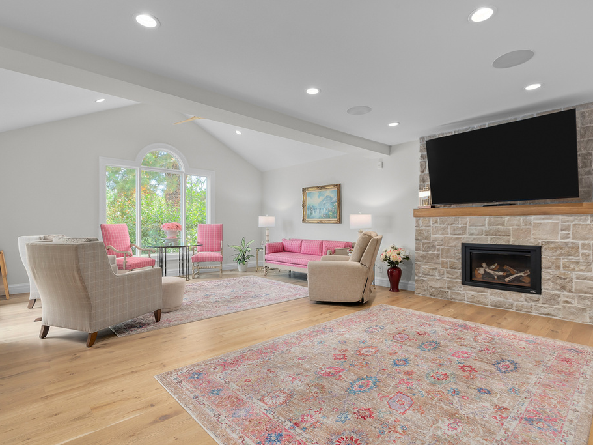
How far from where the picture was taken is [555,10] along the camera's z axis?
210 cm

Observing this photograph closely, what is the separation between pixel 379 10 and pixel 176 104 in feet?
7.40

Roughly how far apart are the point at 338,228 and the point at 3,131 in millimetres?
5821

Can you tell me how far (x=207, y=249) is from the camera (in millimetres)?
7251

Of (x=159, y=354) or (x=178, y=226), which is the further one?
(x=178, y=226)

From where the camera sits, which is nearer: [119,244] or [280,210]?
[119,244]

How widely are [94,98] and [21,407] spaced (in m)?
4.21

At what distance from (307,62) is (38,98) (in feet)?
11.6

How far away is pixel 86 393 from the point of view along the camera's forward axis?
2.15 m

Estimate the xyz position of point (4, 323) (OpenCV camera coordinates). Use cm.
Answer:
(-317, 110, 368)

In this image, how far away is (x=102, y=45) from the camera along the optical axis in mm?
2618

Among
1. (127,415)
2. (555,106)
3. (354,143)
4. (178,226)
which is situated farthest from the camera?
(178,226)

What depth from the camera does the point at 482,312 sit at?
4036mm

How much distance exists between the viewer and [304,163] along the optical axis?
24.8 ft

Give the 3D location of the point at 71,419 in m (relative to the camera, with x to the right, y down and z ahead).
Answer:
(-1.25, 1.09, 1.86)

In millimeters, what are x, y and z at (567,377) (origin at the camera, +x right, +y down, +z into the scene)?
(1903, 1087, 2267)

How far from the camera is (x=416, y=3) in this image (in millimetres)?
2067

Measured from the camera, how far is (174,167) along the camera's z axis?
7.30m

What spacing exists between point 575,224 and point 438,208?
163 centimetres

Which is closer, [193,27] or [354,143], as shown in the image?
[193,27]

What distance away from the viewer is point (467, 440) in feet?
5.31

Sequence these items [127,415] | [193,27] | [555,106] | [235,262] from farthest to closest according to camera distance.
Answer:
[235,262] → [555,106] → [193,27] → [127,415]

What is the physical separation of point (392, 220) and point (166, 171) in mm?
4809
